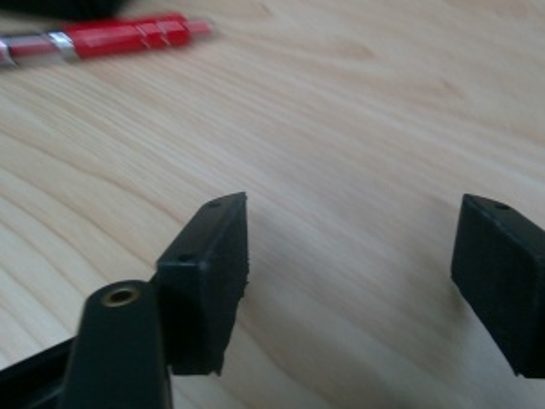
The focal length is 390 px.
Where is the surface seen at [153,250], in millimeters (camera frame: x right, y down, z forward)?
(-34, 13, 119)

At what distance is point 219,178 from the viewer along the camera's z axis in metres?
0.129

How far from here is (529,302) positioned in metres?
0.063

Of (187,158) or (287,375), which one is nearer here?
(287,375)

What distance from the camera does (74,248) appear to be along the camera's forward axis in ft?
0.398

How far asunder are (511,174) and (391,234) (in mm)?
47

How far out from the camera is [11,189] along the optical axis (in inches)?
5.29

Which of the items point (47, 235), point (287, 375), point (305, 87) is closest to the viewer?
point (287, 375)

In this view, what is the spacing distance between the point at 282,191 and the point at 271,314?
0.039 m

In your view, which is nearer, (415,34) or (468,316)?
(468,316)

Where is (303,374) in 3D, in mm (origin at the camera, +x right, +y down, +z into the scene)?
(8, 42, 97)

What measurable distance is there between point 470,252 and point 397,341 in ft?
0.105

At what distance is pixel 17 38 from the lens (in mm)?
158

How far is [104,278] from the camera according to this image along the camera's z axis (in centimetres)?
11.5

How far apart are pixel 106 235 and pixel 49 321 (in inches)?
1.06

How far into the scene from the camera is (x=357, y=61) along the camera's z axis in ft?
0.494

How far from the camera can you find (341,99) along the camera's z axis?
14.1cm

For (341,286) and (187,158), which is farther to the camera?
(187,158)

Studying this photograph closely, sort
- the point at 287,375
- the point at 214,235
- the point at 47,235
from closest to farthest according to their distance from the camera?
the point at 214,235 → the point at 287,375 → the point at 47,235

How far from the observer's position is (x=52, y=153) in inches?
5.53

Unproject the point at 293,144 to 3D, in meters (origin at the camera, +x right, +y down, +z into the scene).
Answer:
(0.007, -0.020, 0.133)

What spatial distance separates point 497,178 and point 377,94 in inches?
2.04

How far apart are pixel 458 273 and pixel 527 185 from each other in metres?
0.043
